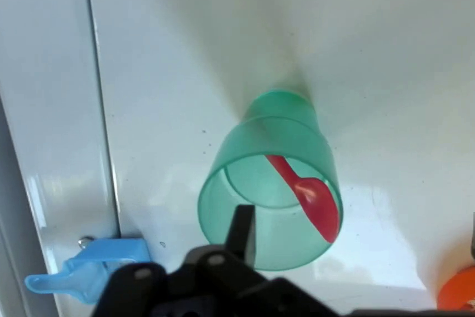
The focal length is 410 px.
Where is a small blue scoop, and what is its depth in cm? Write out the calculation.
Pixel: (79, 281)
Edges: (55, 292), (145, 243)
Apparent size = √((145 - 55)² + (292 - 243)²) = 102 px
Actual size ≈ 10.5 cm
Distance = focal length × actual size / apparent size = 410 × 10.5 / 102 = 42.2 cm
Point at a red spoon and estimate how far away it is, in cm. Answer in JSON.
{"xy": [311, 191], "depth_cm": 25.8}
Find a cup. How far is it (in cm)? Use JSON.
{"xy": [276, 130], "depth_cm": 25.2}
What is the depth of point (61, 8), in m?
0.323
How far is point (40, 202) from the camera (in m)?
0.422
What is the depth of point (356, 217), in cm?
42.0
